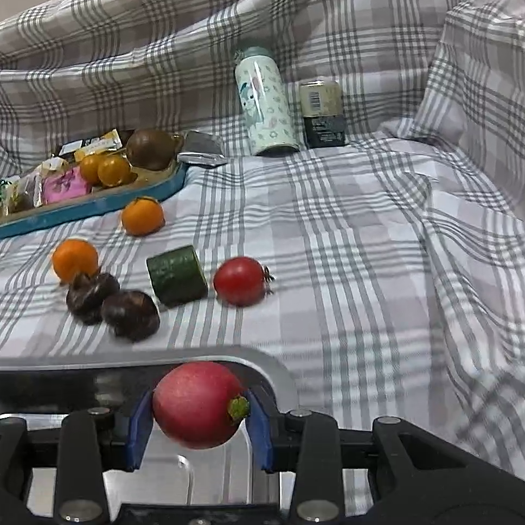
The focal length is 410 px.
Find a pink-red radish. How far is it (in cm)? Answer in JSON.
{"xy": [197, 411], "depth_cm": 13.1}
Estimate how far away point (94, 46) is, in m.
0.555
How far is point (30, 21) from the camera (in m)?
0.485
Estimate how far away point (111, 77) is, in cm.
54.4
